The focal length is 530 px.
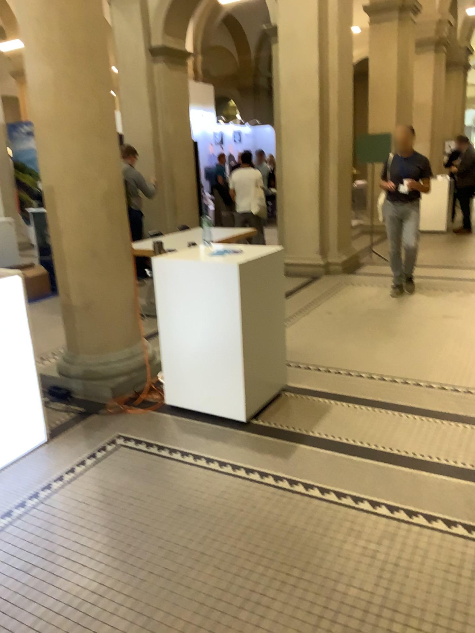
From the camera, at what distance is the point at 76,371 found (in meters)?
3.72

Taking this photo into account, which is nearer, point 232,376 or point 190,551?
point 190,551

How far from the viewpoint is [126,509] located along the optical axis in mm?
2445

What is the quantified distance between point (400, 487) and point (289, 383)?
1362 millimetres

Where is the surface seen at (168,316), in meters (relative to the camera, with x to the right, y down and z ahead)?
(-0.43, 0.01, 3.23)

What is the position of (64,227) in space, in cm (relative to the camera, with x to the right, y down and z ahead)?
(-115, -57, 348)

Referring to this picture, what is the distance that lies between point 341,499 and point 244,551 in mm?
545

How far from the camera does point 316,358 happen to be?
4164 mm

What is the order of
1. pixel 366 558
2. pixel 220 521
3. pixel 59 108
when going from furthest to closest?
pixel 59 108 → pixel 220 521 → pixel 366 558

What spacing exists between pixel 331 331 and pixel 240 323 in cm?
197

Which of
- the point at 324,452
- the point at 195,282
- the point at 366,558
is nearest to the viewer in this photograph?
the point at 366,558

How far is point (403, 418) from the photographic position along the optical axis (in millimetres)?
3193

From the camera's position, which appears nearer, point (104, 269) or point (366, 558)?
point (366, 558)

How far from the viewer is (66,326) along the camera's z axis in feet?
12.2

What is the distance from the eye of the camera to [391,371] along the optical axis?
3.86 meters

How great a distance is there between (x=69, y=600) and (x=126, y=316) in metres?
2.14

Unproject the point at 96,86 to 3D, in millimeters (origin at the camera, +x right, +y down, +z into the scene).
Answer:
(-890, -1431, 3312)

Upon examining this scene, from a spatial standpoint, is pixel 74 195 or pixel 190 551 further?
pixel 74 195

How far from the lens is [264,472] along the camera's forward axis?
8.81 feet

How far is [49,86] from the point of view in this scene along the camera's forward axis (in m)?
3.24

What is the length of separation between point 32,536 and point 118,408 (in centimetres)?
124

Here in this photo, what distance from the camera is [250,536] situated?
2.23 m

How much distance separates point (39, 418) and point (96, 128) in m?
1.83
